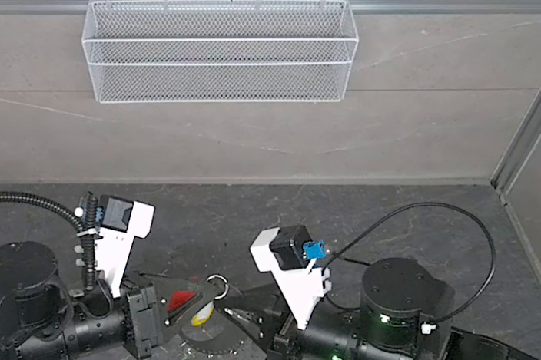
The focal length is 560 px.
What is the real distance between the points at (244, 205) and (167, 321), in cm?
68.8
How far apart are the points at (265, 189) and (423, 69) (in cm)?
39.0
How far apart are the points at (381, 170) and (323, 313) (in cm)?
81.0
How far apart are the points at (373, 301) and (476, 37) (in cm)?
77.5
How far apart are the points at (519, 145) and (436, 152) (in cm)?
16.3
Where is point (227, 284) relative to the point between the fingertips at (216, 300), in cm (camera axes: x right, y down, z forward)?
1.1, -1.9, -2.2
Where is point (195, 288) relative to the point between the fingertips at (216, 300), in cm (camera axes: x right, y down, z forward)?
-2.1, -1.7, -3.7
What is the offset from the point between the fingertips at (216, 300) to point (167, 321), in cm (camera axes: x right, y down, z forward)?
-4.6, 1.3, -5.8
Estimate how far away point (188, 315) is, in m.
0.551
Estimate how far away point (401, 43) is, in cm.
100.9
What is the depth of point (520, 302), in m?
1.048
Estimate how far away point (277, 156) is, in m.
1.227
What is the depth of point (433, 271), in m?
1.090
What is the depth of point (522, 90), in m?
1.096
